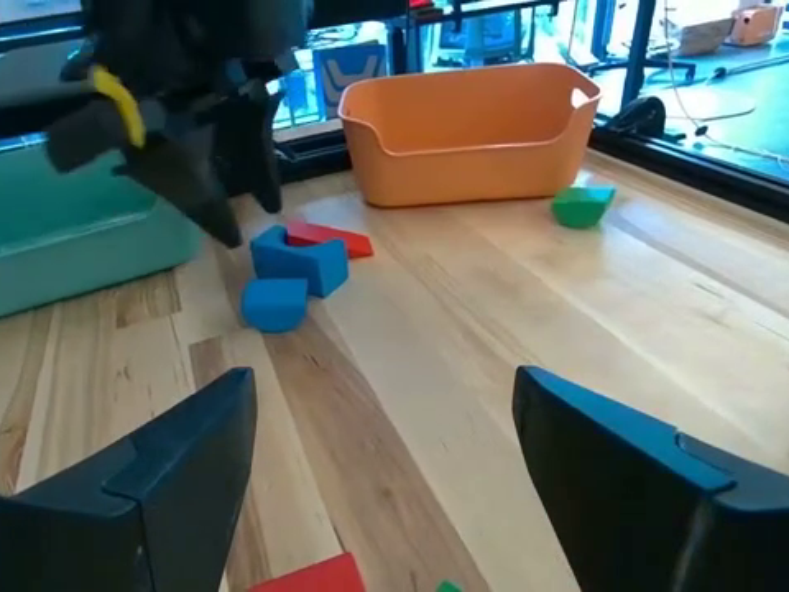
**Tell me whether the small blue block near [318, 262] or the red block near [306, 232] is closer to the end effector's fingertips.**
small blue block

**Give me the side offset to the green block near [581, 203], measured from the fingertips. (in mm) Number only. Positive means right.**
159

**Ignoring left-right and up-down, how far ahead of the fingers along the tool axis is the green block near [581, 203]? (in mm) Number only.**
284

